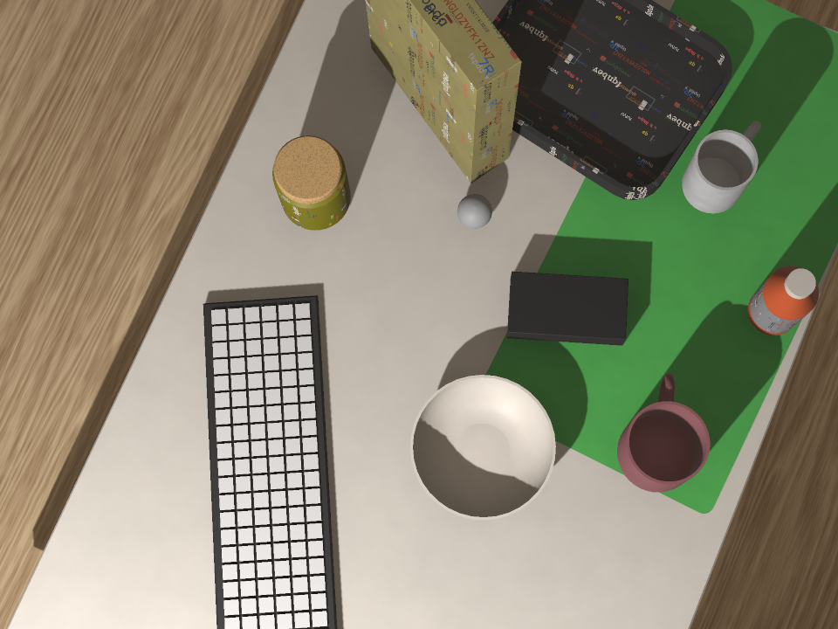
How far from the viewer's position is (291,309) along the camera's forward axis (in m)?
1.786

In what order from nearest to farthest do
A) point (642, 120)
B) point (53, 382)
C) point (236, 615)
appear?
point (236, 615)
point (642, 120)
point (53, 382)

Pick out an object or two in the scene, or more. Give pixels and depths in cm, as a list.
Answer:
- jar [312,183]: 170.9 cm
- mug [721,169]: 182.5 cm

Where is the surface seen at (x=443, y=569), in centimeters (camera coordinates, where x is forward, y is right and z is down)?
(174.2, 2.6, 28.0)

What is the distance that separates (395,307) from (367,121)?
0.735ft

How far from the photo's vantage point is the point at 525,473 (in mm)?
1750

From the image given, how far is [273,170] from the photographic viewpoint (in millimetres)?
1731

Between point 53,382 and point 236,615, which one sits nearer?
point 236,615

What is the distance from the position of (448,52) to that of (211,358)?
1.544 ft

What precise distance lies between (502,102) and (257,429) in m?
0.457

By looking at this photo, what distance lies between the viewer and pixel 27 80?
8.814ft

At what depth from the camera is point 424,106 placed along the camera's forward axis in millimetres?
1793

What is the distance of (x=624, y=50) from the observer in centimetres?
185.6

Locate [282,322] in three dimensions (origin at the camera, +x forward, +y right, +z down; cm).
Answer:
(178.3, -15.4, 0.9)

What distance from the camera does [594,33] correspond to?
186.1 cm

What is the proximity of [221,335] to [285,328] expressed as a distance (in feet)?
0.236

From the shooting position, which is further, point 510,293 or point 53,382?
point 53,382

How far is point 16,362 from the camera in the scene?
2.589 metres
